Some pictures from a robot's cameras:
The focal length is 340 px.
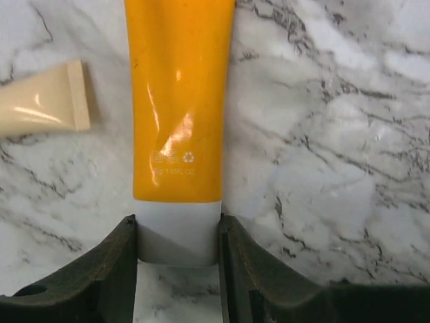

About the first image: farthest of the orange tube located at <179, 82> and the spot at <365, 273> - the spot at <365, 273>
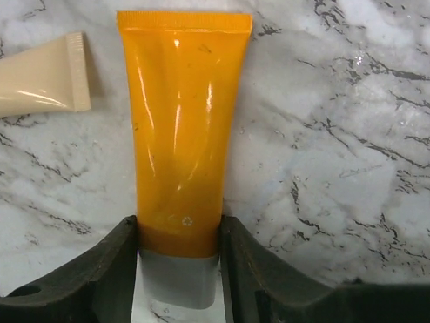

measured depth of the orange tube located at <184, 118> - 12 cm
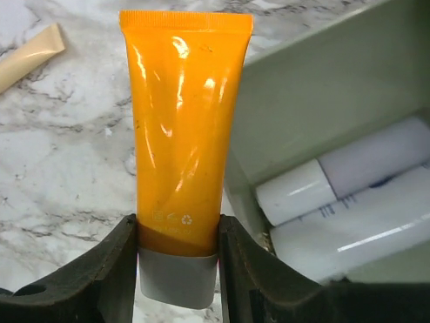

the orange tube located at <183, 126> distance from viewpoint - 12 cm
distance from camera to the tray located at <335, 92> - 25 cm
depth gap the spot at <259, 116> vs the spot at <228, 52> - 15 cm
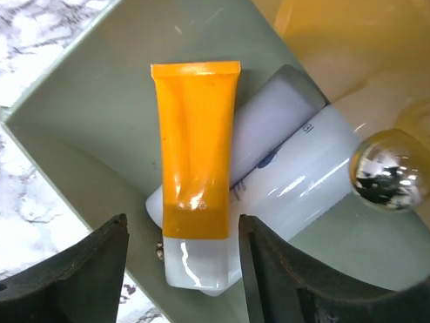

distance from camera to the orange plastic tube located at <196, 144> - 17 cm
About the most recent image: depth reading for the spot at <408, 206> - 9 cm
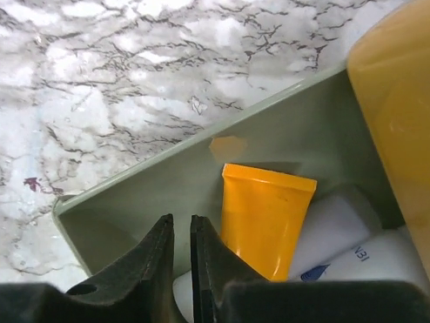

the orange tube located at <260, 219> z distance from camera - 16 cm
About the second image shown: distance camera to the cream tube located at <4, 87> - 12 cm
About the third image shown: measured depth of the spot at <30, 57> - 27 cm
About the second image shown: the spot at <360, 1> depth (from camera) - 12 cm
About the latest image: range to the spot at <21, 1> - 19 cm
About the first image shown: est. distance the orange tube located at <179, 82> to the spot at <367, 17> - 7 cm
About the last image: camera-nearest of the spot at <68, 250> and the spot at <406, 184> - the spot at <406, 184>
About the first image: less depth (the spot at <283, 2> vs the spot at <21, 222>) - the spot at <283, 2>
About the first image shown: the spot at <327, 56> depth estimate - 14 cm
